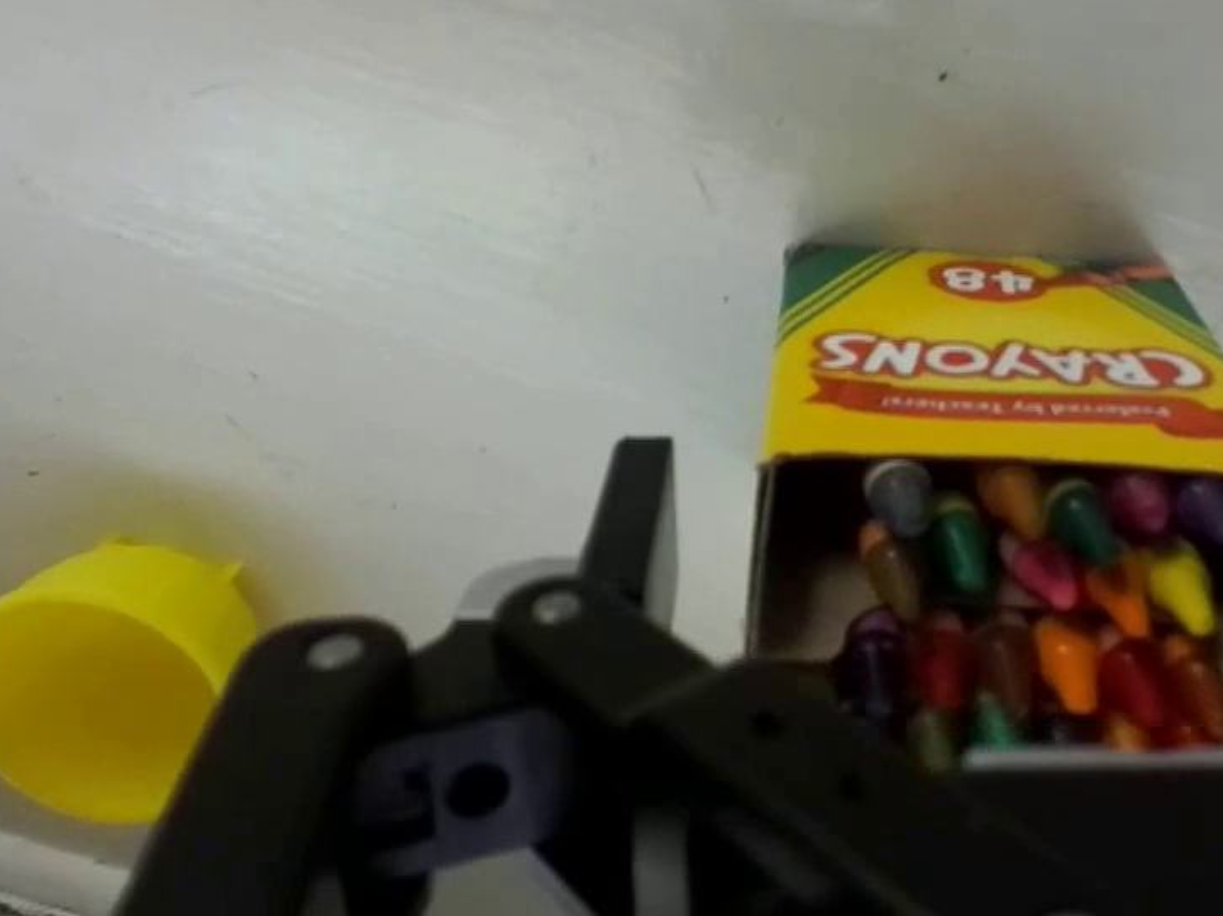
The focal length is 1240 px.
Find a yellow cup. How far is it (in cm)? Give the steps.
Position in the image: (97, 656)
Edge pixels: (22, 793), (154, 547)
Span in the image = √((154 - 22)² + (793 - 547)²) = 279 px
Actual span ≈ 5.7 cm
Distance = focal length · actual span / span in the image = 1240 · 5.7 / 279 = 25.3 cm
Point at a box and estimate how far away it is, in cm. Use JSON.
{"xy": [962, 359], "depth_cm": 18.9}
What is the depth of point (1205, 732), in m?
0.145
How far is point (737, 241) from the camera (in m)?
0.240
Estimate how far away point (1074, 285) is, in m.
0.221
